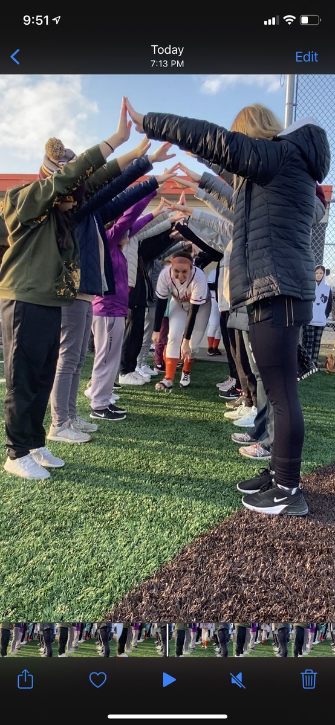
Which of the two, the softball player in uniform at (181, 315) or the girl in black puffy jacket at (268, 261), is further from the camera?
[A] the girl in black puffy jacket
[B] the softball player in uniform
B
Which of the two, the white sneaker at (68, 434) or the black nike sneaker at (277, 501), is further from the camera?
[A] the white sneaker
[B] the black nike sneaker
A
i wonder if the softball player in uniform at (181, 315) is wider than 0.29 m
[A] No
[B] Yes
B
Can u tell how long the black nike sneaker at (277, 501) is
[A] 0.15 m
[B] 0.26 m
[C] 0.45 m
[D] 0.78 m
B
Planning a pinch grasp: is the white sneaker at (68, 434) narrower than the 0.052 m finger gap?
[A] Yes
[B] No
B
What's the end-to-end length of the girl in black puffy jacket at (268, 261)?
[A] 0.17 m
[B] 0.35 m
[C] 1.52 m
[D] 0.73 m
C
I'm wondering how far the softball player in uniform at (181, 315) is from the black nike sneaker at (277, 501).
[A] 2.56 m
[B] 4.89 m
A
